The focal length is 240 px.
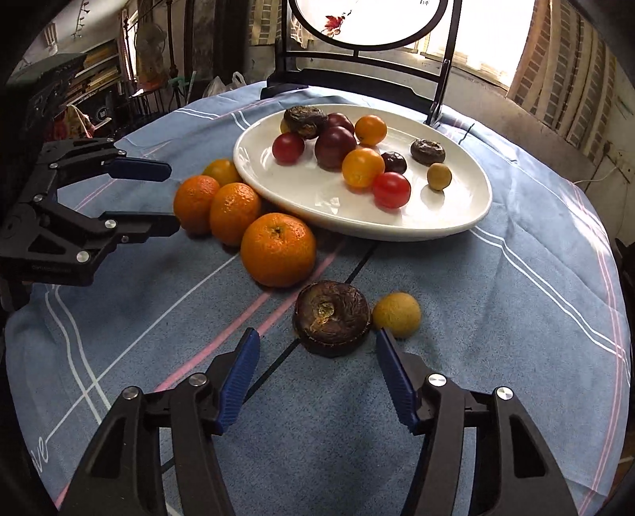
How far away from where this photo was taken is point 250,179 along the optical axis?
0.160 metres

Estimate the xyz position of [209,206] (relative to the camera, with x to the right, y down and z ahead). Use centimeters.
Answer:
(-7.6, -4.4, 15.3)

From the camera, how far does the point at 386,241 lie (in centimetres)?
17.3

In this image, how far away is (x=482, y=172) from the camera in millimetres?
200

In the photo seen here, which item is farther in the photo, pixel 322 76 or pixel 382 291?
pixel 322 76

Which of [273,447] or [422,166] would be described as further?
[422,166]

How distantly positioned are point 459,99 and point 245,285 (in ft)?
3.689

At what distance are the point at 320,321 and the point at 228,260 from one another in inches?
3.22

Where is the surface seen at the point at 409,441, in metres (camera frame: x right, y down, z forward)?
(0.046, 0.087, 0.096)

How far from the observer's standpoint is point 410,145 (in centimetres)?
26.6

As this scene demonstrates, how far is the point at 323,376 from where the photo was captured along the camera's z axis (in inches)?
4.69

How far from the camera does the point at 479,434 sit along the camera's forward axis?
57 mm

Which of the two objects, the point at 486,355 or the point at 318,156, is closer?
the point at 486,355

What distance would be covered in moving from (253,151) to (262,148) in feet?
0.057

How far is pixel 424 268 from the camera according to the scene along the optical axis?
162 millimetres

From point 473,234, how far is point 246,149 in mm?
225

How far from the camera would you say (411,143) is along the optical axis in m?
0.267
